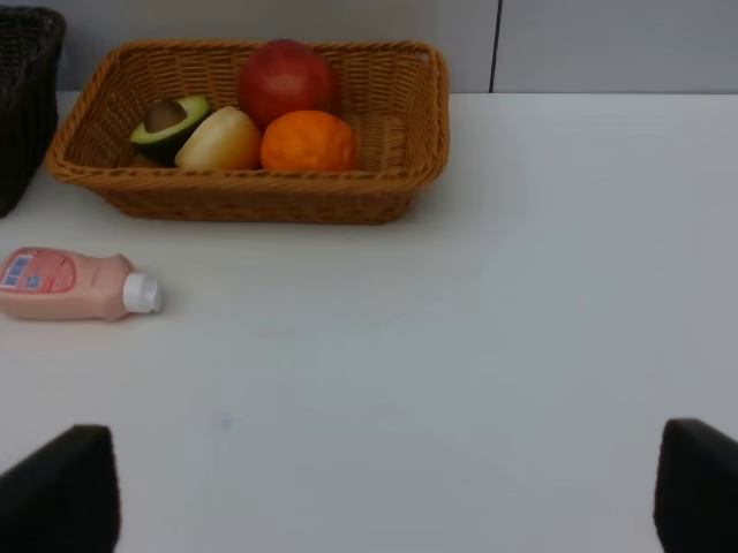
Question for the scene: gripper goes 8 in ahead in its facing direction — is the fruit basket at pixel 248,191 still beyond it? yep
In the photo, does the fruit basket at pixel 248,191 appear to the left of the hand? yep
